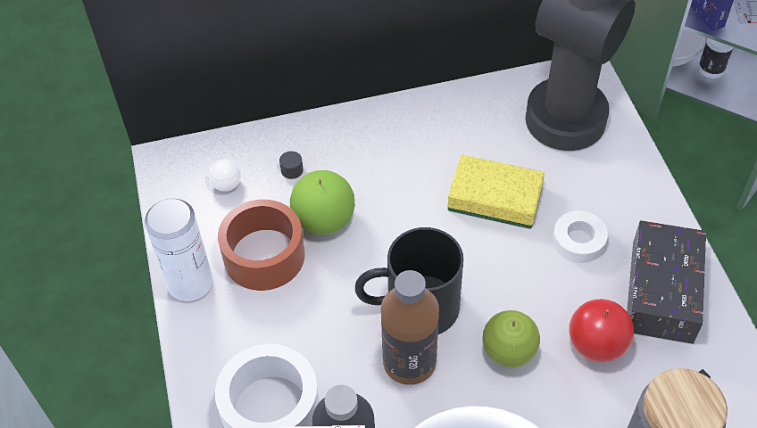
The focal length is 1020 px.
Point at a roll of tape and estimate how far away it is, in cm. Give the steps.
Pixel: (261, 368)
Edge pixels: (216, 386), (316, 386)
Size in pixels = 316 − 216 = 100 px
Physical size ≈ 10.3 cm
Distance = focal length × physical size ÷ size in pixels = 1020 × 10.3 ÷ 100 = 105.1 cm
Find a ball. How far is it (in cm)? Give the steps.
Pixel: (224, 175)
Edge pixels: (209, 178), (240, 172)
Size in pixels = √((240 − 209)² + (178 − 172)²) = 32 px
Physical size ≈ 3.9 cm
Distance = focal length × physical size ÷ size in pixels = 1020 × 3.9 ÷ 32 = 124.3 cm
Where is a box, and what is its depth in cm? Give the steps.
Pixel: (667, 282)
Edge pixels: (662, 338), (672, 226)
Size in pixels = √((672 − 662)² + (338 − 226)²) = 112 px
Physical size ≈ 13.0 cm
Distance = focal length × physical size ÷ size in pixels = 1020 × 13.0 ÷ 112 = 118.4 cm
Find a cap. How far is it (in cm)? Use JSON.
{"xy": [291, 165], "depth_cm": 125.5}
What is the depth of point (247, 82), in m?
1.382
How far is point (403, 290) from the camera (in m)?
0.983
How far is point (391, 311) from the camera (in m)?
1.009
